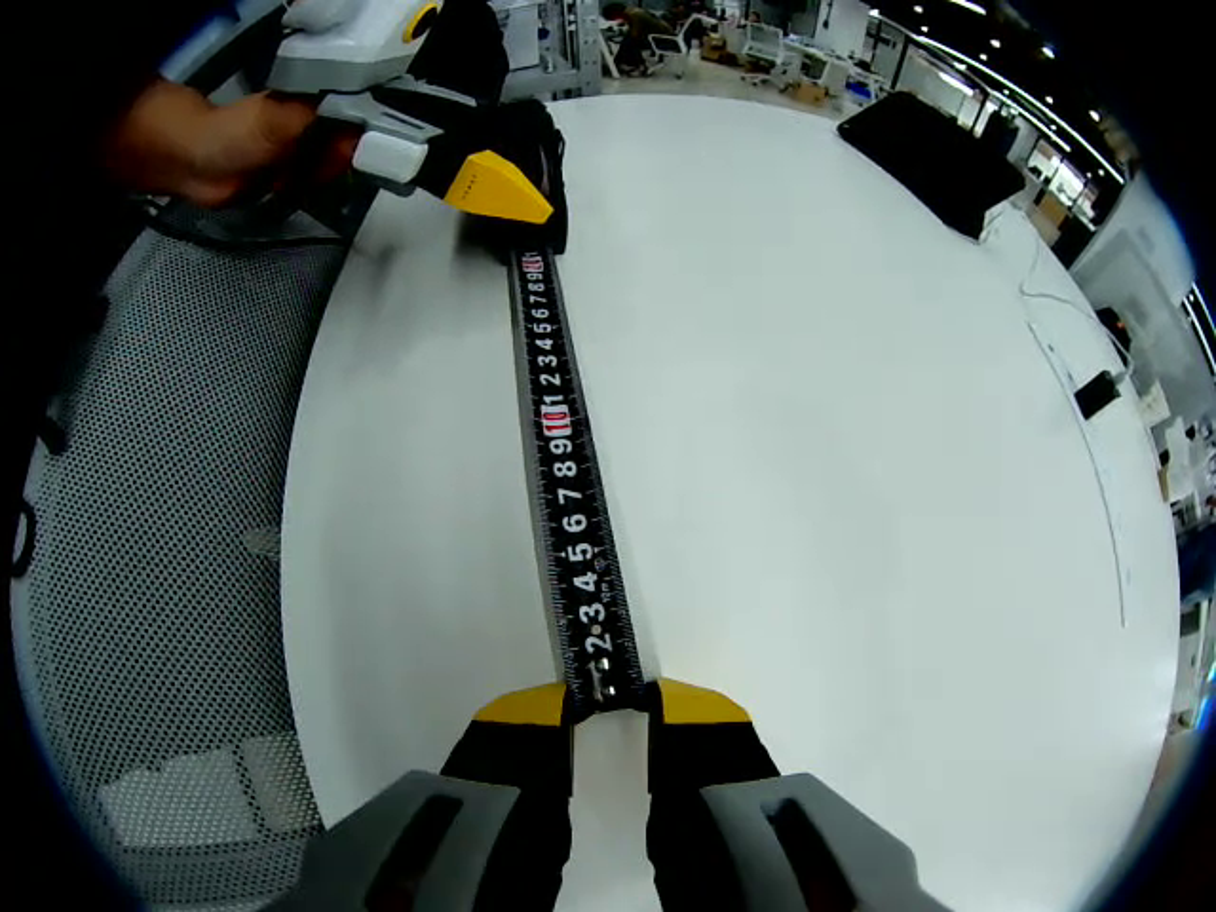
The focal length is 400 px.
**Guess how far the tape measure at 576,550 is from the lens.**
About 11.8 centimeters

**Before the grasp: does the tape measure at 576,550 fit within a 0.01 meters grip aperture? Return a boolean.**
False

